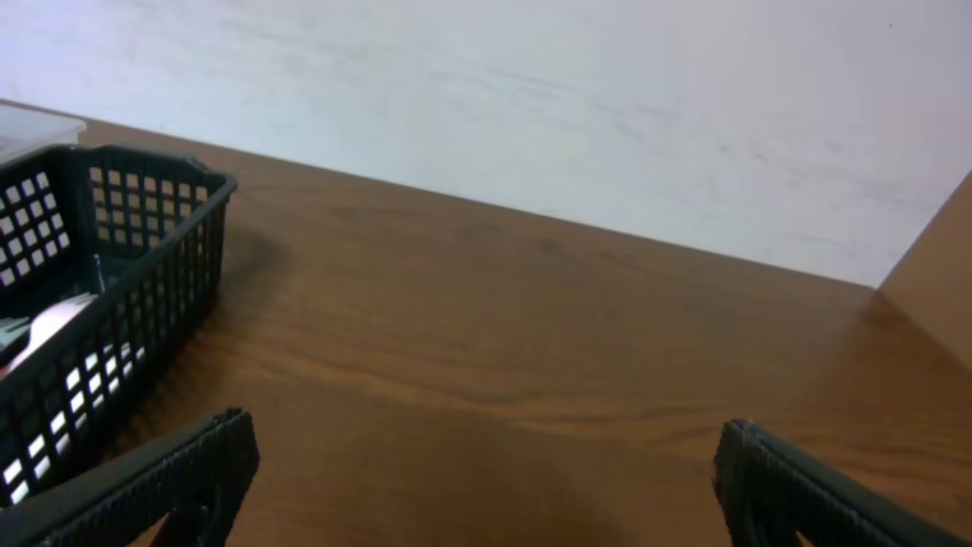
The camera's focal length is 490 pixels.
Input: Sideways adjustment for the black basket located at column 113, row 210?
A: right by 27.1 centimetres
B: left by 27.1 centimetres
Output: B
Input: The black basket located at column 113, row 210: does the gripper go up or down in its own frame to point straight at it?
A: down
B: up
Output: A
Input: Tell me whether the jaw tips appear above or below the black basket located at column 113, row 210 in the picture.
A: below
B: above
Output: A
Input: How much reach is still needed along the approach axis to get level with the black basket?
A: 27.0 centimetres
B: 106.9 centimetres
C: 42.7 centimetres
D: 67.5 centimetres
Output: A
